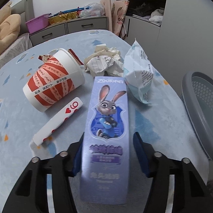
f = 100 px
1. How far from the camera would you say the cup @ x=54, y=82 is?
~11.3 cm
2. As seen in the photo, which lies farther from the camera: the box @ x=108, y=131 or the surface at x=45, y=38?
the surface at x=45, y=38
3. depth of the surface at x=127, y=167
~7.6 cm
4. What is the depth value of the surface at x=35, y=100?
~10.6 cm
5. Say the depth of the surface at x=68, y=63.
~11.4 cm
6. Any idea how far the box @ x=108, y=131 is from the cup @ x=54, y=82?
~8.9 cm
